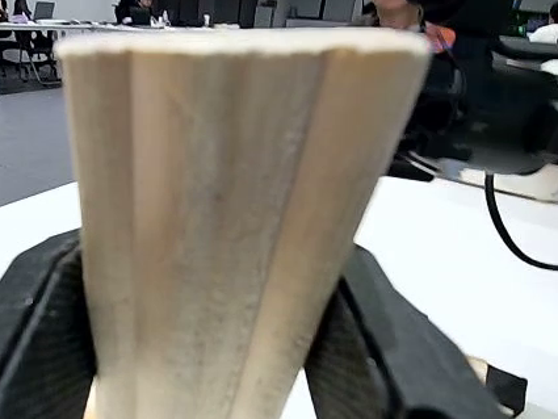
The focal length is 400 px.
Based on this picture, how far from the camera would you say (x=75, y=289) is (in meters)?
0.064

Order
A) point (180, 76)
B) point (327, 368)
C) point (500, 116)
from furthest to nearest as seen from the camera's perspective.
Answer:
point (500, 116) → point (327, 368) → point (180, 76)

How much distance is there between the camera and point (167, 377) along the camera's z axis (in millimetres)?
68

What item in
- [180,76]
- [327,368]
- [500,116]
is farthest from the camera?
[500,116]

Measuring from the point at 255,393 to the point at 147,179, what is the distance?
4.7cm

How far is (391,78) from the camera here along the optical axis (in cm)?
5.4

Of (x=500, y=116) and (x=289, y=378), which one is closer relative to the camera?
(x=289, y=378)

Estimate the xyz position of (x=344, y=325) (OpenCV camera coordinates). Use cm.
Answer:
(1.0, 1.8, 6.4)

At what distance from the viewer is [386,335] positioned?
5.9cm

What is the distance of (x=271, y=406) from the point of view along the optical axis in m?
0.079

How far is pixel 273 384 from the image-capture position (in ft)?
0.246

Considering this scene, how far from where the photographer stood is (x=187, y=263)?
5.8 cm

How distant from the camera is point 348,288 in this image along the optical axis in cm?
6.6

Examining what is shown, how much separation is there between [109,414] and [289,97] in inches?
2.81

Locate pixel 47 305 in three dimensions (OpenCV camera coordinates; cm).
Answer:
(-3.5, 1.5, 5.6)

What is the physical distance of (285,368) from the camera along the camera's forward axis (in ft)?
0.240

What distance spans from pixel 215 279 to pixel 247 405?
0.105 ft

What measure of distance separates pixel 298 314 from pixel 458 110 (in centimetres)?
16.1

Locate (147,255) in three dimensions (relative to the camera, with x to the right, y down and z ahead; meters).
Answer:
(-0.020, 0.007, 0.057)

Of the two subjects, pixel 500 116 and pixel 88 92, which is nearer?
pixel 88 92

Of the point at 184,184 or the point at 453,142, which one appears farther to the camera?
the point at 453,142

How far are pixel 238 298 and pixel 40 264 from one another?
0.034m
